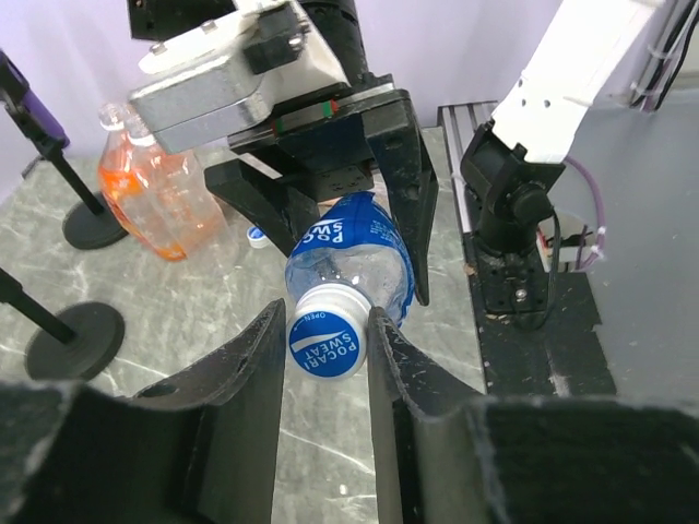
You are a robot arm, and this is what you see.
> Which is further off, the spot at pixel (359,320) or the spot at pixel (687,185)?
Between the spot at pixel (687,185) and the spot at pixel (359,320), the one that lies farther from the camera is the spot at pixel (687,185).
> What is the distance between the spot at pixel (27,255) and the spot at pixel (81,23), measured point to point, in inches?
The segment joining the spot at pixel (27,255) and the spot at pixel (81,23) has a length of 13.3 inches.
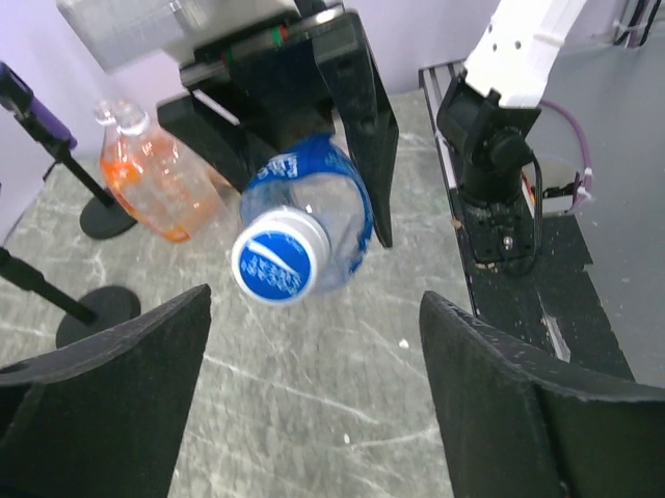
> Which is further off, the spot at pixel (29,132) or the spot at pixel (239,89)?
Between the spot at pixel (239,89) and the spot at pixel (29,132), the one that lies farther from the camera is the spot at pixel (29,132).
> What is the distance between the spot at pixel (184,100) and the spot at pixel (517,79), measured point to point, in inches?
The segment joining the spot at pixel (184,100) and the spot at pixel (517,79) has a length of 11.3 inches.
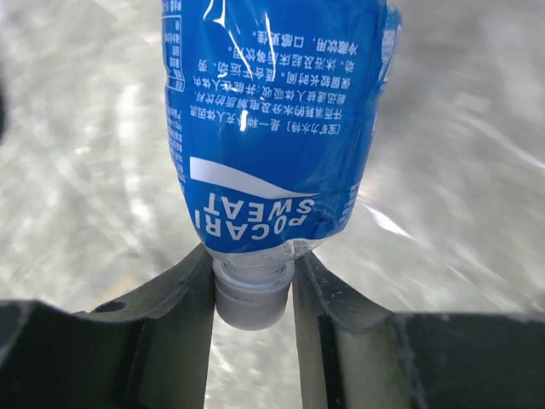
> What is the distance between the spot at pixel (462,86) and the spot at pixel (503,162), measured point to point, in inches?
The segment joining the spot at pixel (462,86) and the spot at pixel (503,162) has a length of 2.1 inches.
